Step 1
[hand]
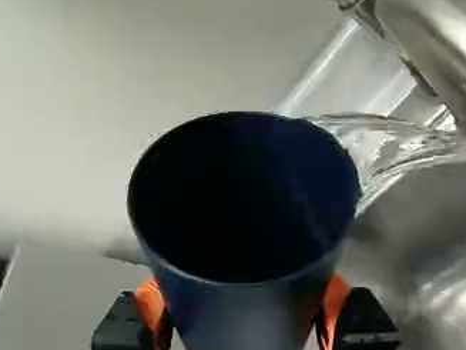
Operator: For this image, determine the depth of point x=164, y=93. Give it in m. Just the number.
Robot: 0.454
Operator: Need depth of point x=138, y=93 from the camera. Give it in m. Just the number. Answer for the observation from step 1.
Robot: 0.449
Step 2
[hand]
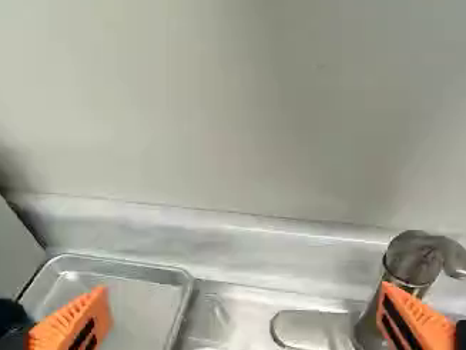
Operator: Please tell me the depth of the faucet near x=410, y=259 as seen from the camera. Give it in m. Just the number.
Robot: 0.288
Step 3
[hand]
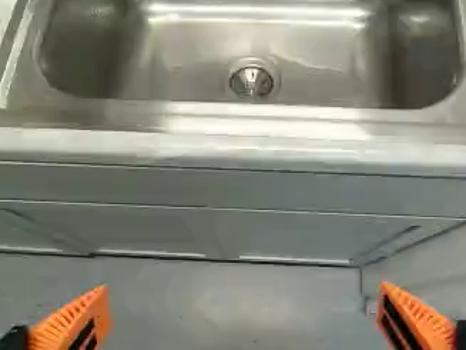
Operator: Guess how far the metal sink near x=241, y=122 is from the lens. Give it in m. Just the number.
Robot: 0.395
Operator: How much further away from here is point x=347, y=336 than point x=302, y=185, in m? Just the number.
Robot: 0.602
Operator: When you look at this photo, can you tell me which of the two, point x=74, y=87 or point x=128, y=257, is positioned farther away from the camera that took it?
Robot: point x=128, y=257
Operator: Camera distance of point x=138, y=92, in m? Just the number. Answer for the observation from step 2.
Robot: 0.378
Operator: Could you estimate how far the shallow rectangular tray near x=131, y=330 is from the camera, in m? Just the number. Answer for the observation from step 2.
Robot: 0.437
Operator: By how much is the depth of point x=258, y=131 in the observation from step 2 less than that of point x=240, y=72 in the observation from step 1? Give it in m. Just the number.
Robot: 0.071
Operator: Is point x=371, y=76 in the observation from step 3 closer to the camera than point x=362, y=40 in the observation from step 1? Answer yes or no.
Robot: No.
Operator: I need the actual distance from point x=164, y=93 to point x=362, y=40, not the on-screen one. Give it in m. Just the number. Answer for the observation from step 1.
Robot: 0.248
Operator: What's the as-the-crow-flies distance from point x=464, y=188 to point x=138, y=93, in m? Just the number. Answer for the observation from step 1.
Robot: 0.412
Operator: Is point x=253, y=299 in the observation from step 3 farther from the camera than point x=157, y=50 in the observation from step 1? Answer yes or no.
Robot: Yes.
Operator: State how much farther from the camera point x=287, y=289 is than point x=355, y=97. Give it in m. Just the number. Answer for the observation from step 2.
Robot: 0.143
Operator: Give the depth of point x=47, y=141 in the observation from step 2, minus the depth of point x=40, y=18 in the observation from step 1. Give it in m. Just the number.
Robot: 0.068
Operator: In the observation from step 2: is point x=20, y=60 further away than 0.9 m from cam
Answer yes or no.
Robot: No.
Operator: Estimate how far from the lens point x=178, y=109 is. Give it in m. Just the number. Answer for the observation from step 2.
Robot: 0.381
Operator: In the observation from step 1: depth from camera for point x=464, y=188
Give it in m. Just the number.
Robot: 0.394
